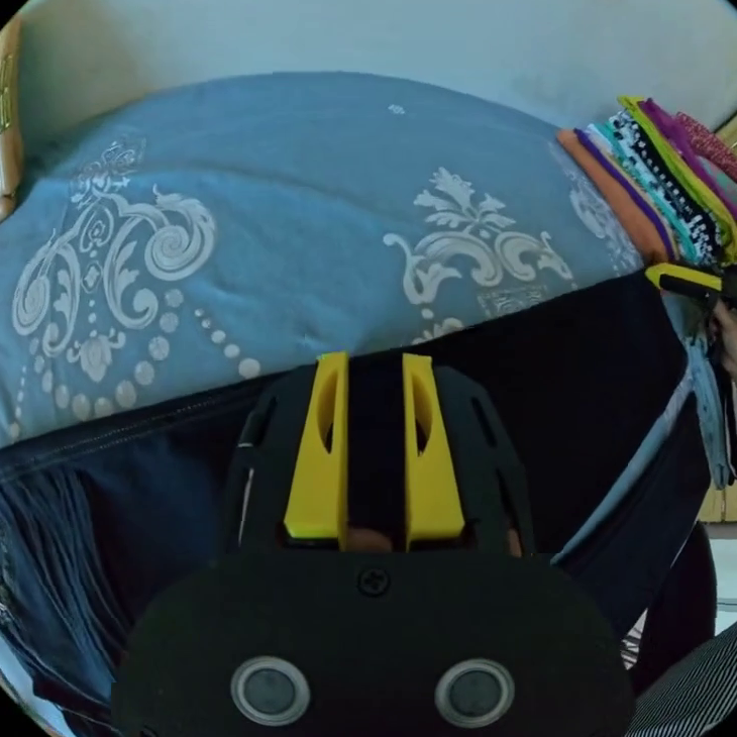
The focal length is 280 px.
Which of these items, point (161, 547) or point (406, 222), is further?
point (406, 222)

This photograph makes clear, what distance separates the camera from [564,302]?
0.848 ft

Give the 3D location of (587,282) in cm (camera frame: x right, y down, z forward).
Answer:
(29.3, -11.6, 30.2)

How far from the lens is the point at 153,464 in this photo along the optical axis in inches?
5.63

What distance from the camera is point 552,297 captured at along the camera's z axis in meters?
0.27

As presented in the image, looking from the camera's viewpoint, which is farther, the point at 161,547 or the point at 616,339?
the point at 616,339

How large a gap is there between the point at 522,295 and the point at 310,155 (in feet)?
0.86

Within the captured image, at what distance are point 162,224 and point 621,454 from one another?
1.759 feet

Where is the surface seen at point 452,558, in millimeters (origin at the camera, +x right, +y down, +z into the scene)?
(18, 40, 50)

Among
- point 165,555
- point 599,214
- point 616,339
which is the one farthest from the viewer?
point 599,214

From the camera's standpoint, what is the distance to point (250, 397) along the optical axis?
0.17 m

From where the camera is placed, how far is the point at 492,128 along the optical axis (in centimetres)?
35.0

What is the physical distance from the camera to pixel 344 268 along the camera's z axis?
221 millimetres

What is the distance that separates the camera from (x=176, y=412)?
0.15m

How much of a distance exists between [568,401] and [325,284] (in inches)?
9.77

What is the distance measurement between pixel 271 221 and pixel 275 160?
3.39 inches

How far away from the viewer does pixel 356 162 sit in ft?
0.83

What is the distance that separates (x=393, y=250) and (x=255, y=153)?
0.18 metres

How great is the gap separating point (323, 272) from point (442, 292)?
103 millimetres

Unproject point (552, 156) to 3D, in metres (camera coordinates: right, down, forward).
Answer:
(0.359, -0.414, 0.389)

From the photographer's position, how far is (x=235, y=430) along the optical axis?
162 mm

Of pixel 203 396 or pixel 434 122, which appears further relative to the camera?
pixel 434 122

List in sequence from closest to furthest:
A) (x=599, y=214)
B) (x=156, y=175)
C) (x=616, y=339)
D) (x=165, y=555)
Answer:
(x=165, y=555) < (x=156, y=175) < (x=616, y=339) < (x=599, y=214)
